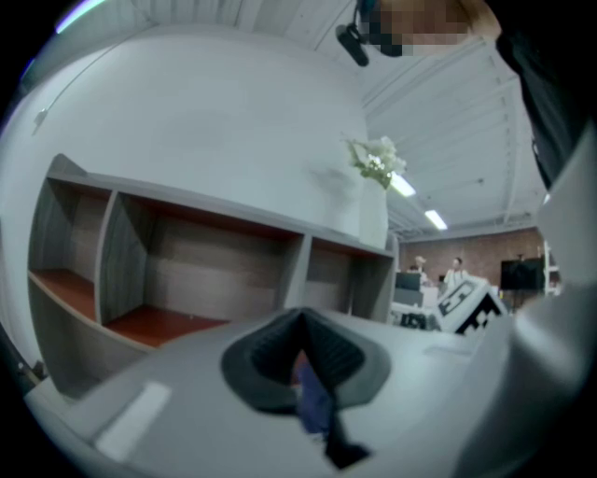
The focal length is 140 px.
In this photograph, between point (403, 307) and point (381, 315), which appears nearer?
point (381, 315)

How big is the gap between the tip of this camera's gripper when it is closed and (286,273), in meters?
0.149

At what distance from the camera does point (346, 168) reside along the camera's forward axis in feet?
1.525

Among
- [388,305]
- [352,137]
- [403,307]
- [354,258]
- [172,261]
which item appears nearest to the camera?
[172,261]

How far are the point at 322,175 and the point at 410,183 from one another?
2.681 metres

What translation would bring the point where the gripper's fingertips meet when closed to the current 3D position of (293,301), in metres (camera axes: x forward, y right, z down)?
(0.093, -0.017, 0.042)

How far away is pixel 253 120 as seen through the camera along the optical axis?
1.079 feet

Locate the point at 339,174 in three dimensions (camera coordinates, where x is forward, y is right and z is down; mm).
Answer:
(444, 134, -220)

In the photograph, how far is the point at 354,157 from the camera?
0.358 metres

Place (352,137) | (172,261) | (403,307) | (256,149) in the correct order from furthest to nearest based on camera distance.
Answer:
1. (403,307)
2. (352,137)
3. (256,149)
4. (172,261)

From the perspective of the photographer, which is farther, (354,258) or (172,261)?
(354,258)

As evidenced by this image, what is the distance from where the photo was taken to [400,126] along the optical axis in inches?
45.15

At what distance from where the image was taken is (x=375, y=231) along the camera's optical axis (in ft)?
0.995

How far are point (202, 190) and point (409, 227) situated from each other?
4893 millimetres

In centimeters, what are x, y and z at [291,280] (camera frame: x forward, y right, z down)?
(22.6, -1.3, 6.9)

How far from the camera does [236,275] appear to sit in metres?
0.277

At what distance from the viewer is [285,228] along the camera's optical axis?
0.204 m

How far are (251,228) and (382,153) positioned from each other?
37.8cm

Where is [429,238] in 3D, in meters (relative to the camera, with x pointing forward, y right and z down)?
(3.610, 4.214, -0.008)

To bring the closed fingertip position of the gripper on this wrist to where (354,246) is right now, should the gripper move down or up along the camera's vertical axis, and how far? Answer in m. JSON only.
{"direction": "up", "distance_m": 0.040}

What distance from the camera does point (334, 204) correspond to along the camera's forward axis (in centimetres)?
41.7

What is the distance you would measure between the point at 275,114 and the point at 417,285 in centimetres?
256.3

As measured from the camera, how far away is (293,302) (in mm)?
203

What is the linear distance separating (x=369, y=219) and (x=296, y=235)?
0.195 m

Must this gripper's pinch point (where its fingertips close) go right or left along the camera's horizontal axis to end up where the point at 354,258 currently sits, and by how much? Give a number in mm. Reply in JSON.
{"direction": "right", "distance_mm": 165}

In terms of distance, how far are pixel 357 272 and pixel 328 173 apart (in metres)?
0.324

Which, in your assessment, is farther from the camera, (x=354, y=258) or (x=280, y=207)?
(x=354, y=258)
